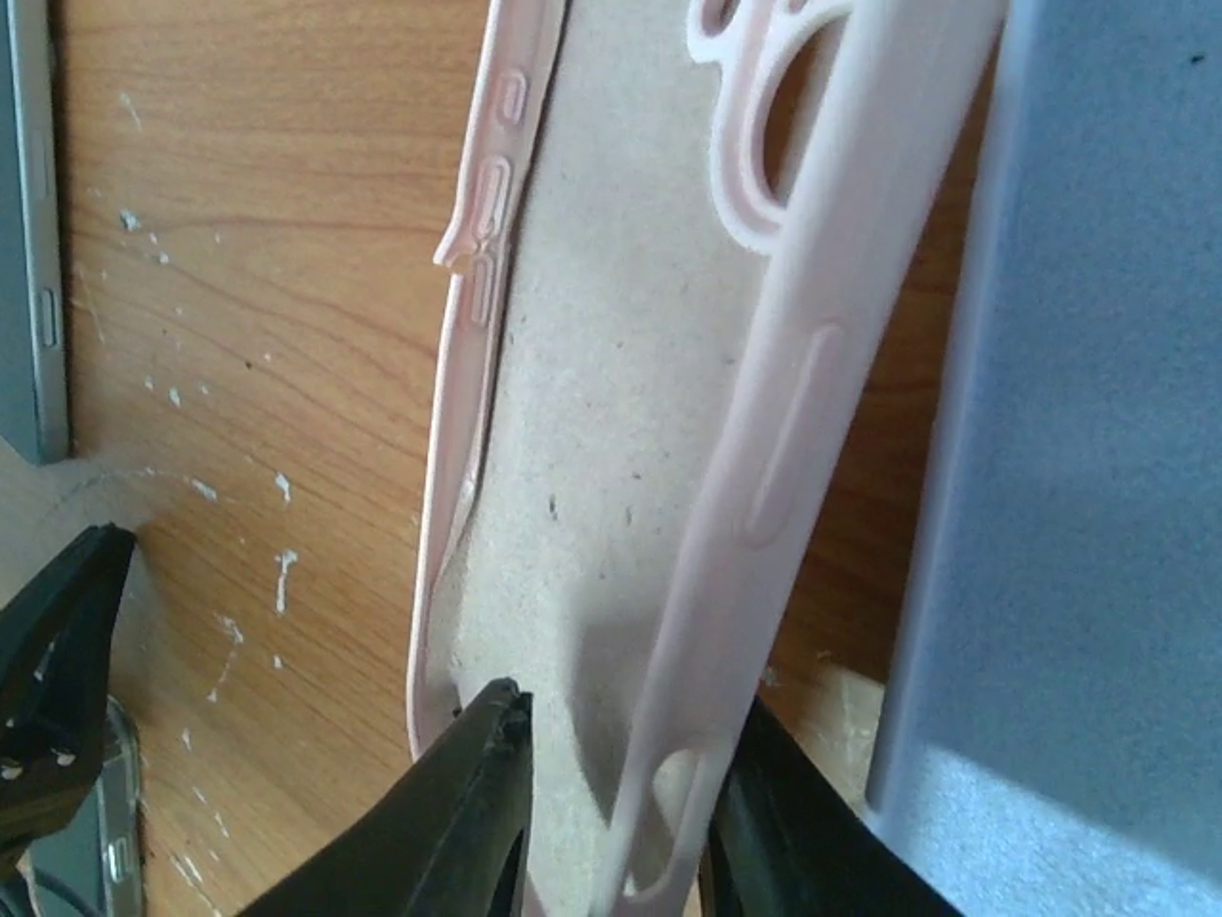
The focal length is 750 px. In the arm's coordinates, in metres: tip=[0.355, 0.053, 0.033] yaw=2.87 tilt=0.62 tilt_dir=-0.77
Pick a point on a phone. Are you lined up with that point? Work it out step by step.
Phone: at (31, 276)
Spot straight below the gripper: (697, 646)
Error right in the picture ≈ -0.192 m
Error up in the picture ≈ 0.060 m
Picture right, in the arm's axes = (cos(yaw), sin(yaw)) = (cos(2.87), sin(2.87)) = (-0.963, 0.268)
Picture up, in the arm's axes = (-sin(yaw), cos(yaw)) = (-0.268, -0.963)
Move = error right * picture right + error up * picture up = -0.192 * (-0.963, 0.268) + 0.060 * (-0.268, -0.963) = (0.169, -0.109) m
Target = tip + move = (0.355, 0.053) + (0.169, -0.109) = (0.524, -0.056) m
Length of the move = sqrt(0.169^2 + (-0.109)^2) = 0.201 m
Lined up (within 0.02 m)? 0.201 >= 0.02, so no
